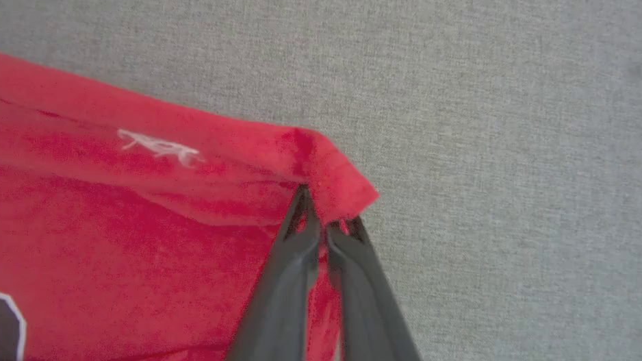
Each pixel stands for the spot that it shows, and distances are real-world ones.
Prompt: how far the spot at pixel (223, 273) from the spot at pixel (111, 247)
Response: 5.2 cm

Prompt: Distance of the spot at pixel (397, 226) from the lens?
Response: 15.8 cm

Prompt: distance from camera to the spot at pixel (223, 273)?
Response: 15.4 cm

